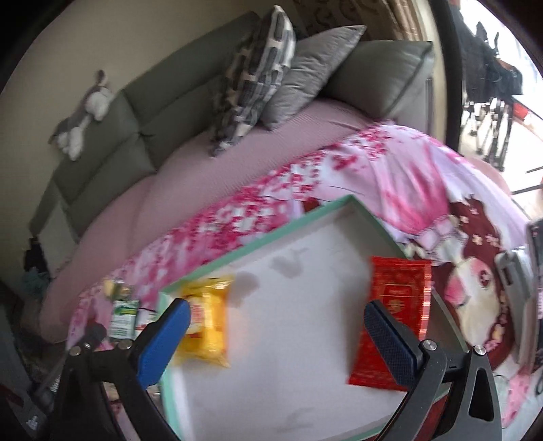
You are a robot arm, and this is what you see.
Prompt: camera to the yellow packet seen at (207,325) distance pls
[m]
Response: 0.19m

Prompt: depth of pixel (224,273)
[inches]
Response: 11in

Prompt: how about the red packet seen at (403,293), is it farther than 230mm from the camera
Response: nope

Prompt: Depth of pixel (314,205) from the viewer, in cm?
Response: 29cm

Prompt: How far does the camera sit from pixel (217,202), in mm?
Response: 404mm

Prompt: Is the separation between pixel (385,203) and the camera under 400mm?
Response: yep

